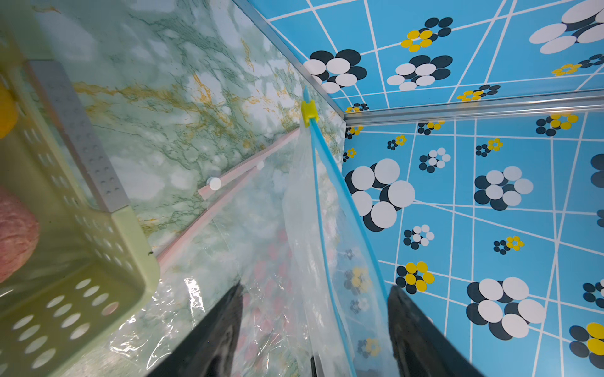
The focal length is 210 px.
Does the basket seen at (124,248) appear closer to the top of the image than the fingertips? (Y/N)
Y
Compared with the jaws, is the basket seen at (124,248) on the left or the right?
Left
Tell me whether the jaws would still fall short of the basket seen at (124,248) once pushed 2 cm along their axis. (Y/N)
Y
